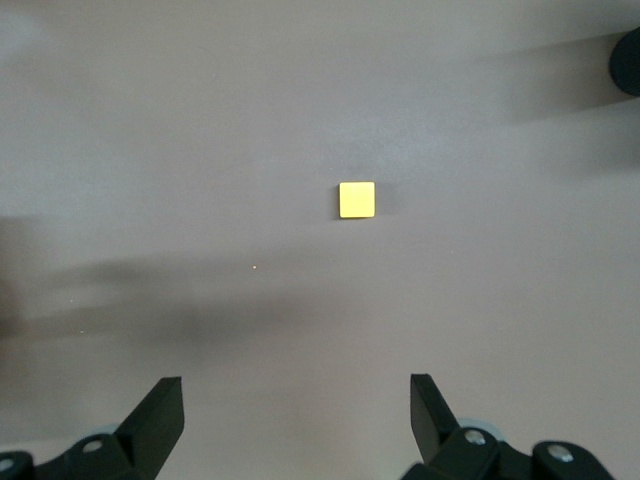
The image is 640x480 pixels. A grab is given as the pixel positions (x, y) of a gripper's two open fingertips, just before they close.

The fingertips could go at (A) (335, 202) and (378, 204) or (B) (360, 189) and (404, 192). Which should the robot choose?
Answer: A

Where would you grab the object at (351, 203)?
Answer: [[334, 199], [377, 199]]

